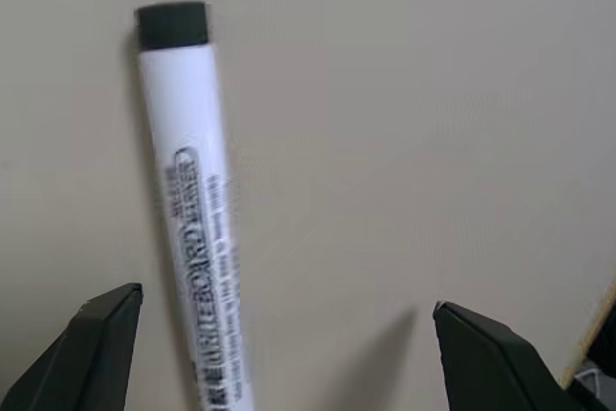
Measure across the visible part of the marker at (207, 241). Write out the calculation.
Real span ≈ 1.6 cm
Endpoints: (171, 246), (230, 239)
Span in the image = sqrt((230 - 171)^2 + (246 - 239)^2) = 59 px
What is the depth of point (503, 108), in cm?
14.0
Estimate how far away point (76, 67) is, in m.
0.121
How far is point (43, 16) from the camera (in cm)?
11.6
